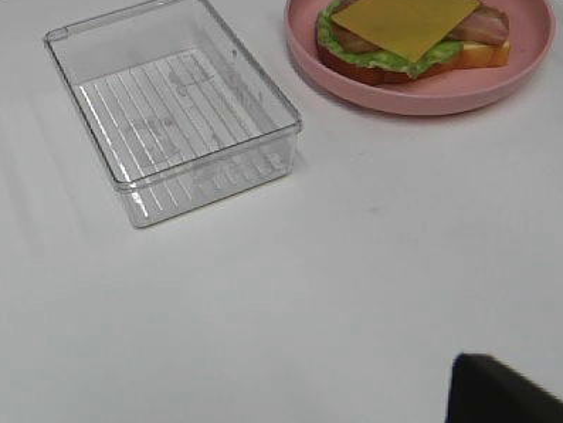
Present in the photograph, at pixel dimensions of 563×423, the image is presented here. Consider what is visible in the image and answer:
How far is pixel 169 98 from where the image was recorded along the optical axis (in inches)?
22.11

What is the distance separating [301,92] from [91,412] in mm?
303

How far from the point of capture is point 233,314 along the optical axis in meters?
0.42

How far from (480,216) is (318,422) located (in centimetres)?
18.5

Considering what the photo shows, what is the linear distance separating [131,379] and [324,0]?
1.280 feet

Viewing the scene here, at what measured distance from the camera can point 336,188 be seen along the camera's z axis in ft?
1.63

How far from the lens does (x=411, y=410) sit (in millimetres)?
386

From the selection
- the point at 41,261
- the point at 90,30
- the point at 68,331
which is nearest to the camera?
the point at 68,331

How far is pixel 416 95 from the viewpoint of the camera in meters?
0.52

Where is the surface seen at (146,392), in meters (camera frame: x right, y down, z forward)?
(-0.076, 0.102, 0.389)

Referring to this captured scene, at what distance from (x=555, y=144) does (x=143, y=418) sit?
34.7 cm

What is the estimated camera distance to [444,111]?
0.53 m

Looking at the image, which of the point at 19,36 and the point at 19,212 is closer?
the point at 19,212

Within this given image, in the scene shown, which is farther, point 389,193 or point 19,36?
point 19,36

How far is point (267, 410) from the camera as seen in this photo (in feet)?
1.26

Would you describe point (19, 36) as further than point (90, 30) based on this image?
Yes

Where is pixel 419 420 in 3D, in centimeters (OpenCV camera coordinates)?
(7.3, 11.2, 38.2)

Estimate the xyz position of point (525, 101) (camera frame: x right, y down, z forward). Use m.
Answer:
(0.183, -0.083, 0.558)

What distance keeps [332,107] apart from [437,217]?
0.427ft

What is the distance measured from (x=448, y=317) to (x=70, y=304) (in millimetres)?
231

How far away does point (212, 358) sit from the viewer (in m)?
0.40

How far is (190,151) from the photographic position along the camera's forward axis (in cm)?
52.0

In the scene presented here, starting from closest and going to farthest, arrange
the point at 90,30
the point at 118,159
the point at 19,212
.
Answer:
1. the point at 19,212
2. the point at 118,159
3. the point at 90,30
